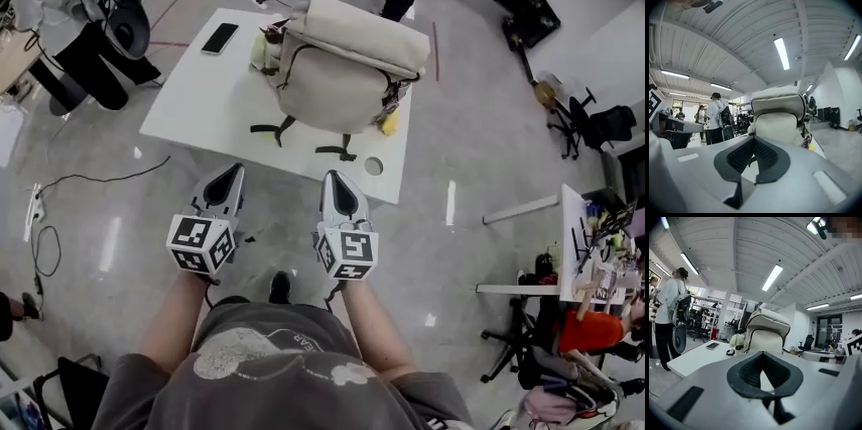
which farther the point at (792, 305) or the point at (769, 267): The point at (792, 305).
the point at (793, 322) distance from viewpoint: 2.94 meters.
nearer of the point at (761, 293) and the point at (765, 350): The point at (765, 350).
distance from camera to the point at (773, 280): 1.60 meters.
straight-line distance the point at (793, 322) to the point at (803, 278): 2.10 meters.
